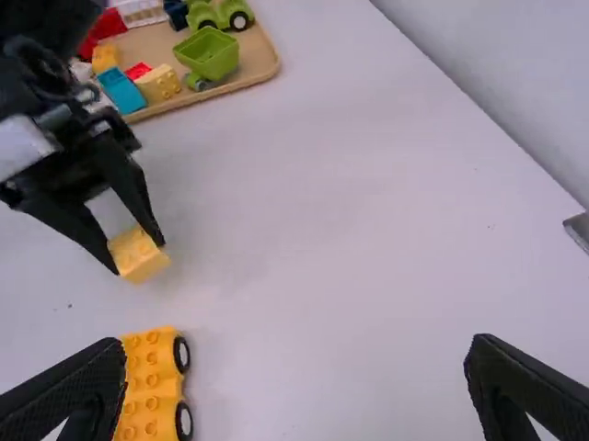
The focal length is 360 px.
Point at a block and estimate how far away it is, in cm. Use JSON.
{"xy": [138, 256], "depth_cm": 26.5}
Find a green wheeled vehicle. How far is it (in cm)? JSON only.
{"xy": [207, 43], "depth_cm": 47.6}
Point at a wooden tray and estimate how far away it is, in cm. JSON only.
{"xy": [148, 45], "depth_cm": 55.2}
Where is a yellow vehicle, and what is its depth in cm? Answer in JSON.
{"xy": [156, 413], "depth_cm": 24.6}
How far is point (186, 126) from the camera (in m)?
0.442
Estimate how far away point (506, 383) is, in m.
0.078
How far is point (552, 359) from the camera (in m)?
0.261
